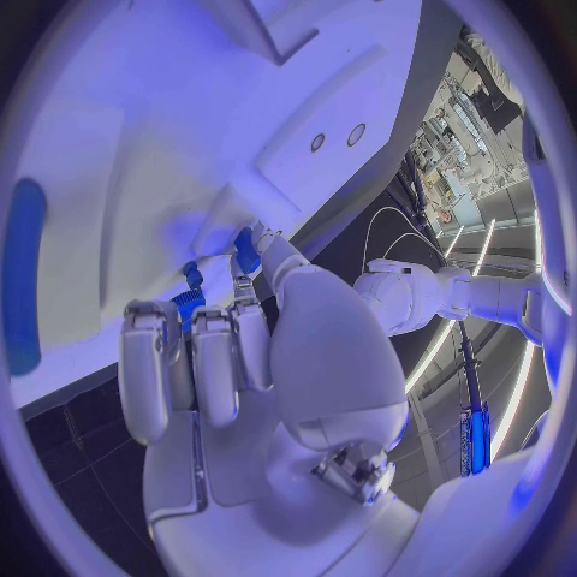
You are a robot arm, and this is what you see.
Query: Say how far the point at (x=348, y=113) is from the point at (x=178, y=153).
[A] 11 cm
[B] 6 cm
Result: A
Query: is the point at (x=178, y=153) further away than 3 cm from cam
[A] No
[B] Yes
Result: B
Query: Guess how far the point at (x=164, y=277) is from the lens.
[A] 1 cm
[B] 2 cm
[C] 11 cm
[D] 5 cm
Result: C
